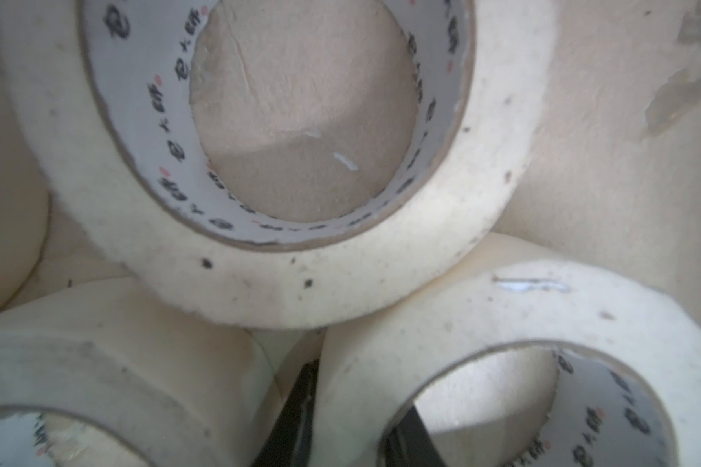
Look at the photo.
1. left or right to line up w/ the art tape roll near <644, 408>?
right
